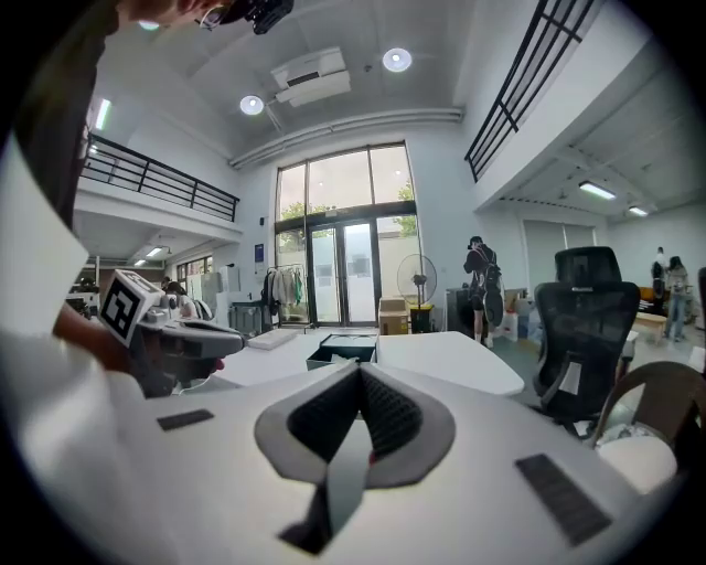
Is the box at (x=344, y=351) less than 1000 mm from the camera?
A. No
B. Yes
B. Yes
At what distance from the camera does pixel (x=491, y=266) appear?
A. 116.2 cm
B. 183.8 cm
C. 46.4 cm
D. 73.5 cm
B. 183.8 cm
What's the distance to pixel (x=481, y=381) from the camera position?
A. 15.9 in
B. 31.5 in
A. 15.9 in
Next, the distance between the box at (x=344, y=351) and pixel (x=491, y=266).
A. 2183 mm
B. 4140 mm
A. 2183 mm
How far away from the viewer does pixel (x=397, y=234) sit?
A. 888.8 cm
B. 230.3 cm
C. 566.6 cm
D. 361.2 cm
D. 361.2 cm
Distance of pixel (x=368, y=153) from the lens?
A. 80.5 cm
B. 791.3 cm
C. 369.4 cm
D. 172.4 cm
C. 369.4 cm
